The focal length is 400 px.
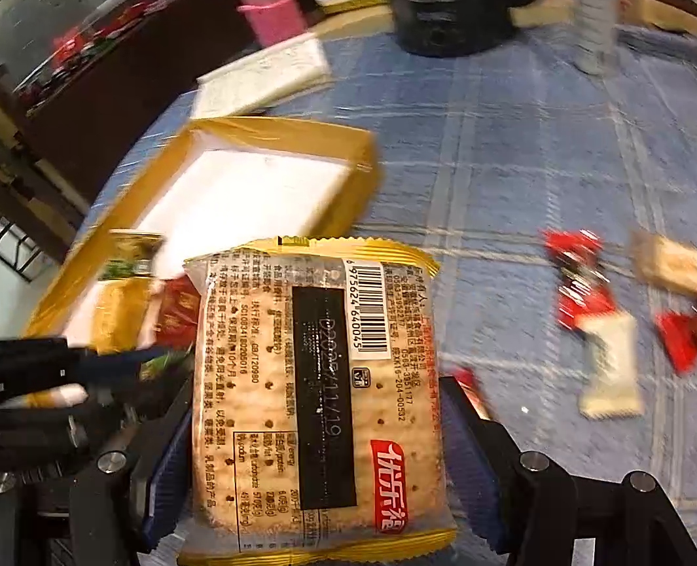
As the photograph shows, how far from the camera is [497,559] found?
0.517 feet

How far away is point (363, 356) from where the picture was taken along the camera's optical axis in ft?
0.355

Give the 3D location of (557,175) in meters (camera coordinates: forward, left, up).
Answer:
(0.273, -0.163, 0.082)

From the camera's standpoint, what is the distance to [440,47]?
39.4 cm

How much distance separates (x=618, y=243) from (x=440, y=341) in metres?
0.143

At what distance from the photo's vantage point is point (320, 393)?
101 mm

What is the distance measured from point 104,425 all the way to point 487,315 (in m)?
0.207

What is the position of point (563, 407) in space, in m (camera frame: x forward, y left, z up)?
(0.190, -0.118, -0.067)

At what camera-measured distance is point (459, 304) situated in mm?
242

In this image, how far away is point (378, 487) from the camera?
0.094m

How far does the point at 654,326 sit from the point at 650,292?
24 millimetres

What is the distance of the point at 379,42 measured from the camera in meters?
0.471

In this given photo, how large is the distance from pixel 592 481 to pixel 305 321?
0.085 meters

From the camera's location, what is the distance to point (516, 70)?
36.0 cm

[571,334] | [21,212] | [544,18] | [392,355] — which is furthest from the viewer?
[21,212]

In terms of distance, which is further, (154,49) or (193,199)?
(154,49)

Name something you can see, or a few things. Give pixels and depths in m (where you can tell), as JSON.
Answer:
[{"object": "box", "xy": [355, 155]}, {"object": "yellow-edged cracker packet", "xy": [316, 397], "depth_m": 0.100}, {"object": "brown packet", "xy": [676, 263]}, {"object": "blue cloth", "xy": [538, 155], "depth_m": 0.289}, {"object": "white bar", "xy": [610, 368], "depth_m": 0.178}]

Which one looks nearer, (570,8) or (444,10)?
(444,10)
